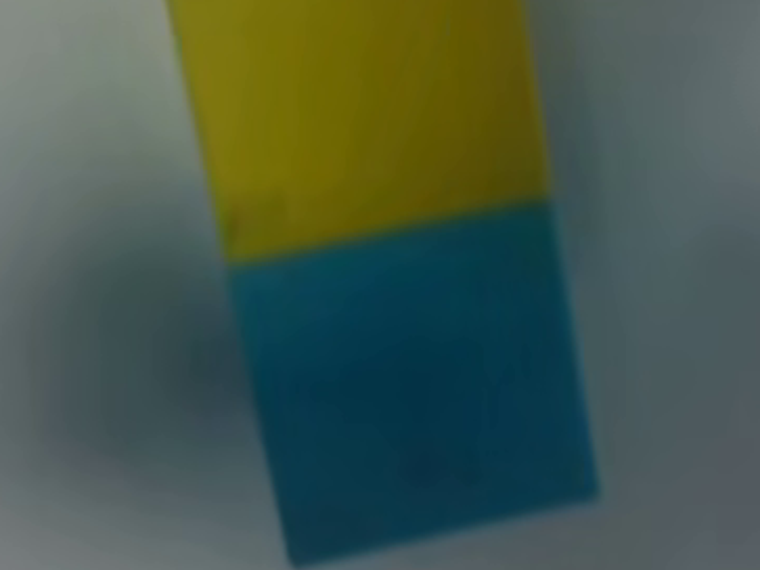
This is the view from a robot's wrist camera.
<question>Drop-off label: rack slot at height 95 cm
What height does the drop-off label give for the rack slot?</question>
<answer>95 cm</answer>
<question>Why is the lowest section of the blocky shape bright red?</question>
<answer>It's blue, not red.</answer>
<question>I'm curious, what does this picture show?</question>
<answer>A blurry close-up shows a yellow block-like shape meeting a blue one end to end, against a plain greyish background.</answer>
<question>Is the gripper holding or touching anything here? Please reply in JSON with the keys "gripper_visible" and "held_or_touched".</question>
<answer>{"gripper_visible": false, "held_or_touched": null}</answer>
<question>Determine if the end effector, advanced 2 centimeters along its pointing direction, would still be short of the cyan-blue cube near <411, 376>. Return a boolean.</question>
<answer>True</answer>
